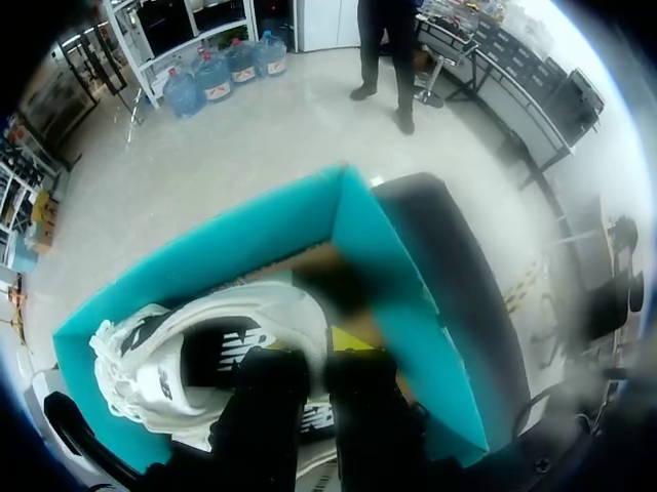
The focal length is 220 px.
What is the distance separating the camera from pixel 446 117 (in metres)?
1.47

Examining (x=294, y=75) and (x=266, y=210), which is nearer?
(x=266, y=210)

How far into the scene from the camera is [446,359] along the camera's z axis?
0.400ft

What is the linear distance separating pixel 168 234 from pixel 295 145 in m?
0.97

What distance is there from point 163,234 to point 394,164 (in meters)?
1.52

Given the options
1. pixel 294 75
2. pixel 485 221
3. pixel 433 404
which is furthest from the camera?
pixel 294 75

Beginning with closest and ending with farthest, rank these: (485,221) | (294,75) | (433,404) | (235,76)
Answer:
(433,404), (485,221), (235,76), (294,75)

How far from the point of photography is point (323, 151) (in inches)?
49.85

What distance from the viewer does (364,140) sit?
1307 mm

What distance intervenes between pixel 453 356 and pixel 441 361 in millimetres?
21

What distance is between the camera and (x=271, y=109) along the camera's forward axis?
1367 mm

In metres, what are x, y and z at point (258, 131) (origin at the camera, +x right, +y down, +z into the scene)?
(-0.438, -0.808, 1.297)

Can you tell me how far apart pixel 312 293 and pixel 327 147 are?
1.24 meters

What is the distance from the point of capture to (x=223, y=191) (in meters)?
1.17

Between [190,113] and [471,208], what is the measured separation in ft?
7.61

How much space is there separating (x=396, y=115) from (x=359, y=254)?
1.70 metres

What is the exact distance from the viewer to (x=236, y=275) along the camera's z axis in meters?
0.24

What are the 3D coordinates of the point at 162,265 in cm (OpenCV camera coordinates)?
(-12.1, 1.3, 13.2)

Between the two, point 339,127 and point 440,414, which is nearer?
point 440,414

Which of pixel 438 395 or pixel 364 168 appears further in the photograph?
pixel 364 168

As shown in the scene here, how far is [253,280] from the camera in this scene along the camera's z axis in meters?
0.26

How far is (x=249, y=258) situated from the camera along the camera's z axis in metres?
0.22

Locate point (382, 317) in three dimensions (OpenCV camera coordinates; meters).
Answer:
(0.066, 0.075, 0.221)
